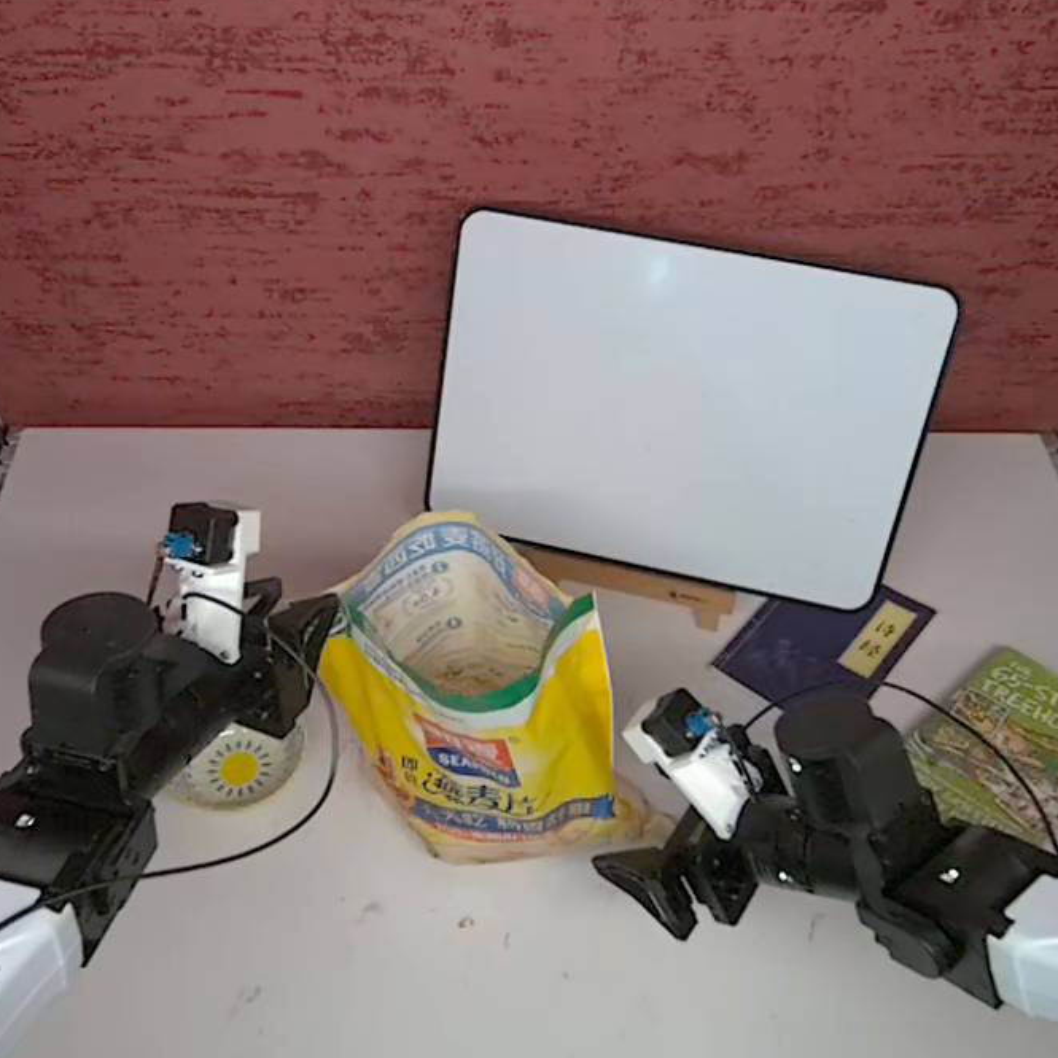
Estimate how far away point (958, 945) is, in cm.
59.2
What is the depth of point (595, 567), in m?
1.063
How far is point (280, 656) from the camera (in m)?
0.677
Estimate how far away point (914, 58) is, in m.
0.947
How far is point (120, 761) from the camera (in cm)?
58.6
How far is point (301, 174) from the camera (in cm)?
102.0
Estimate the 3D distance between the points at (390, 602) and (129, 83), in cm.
49.7
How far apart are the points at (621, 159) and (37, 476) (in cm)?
68.1
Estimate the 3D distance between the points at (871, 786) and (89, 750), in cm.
41.2
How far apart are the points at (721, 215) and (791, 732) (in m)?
0.567
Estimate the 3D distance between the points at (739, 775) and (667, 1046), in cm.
26.5
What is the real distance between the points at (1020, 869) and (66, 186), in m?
0.931
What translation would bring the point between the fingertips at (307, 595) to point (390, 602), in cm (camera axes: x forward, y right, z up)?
6.3, 5.1, -0.8
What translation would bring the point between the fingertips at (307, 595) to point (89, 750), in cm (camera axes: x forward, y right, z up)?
-19.8, -8.0, -6.8
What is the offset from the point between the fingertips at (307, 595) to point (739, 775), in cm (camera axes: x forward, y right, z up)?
-6.7, 27.7, -10.8
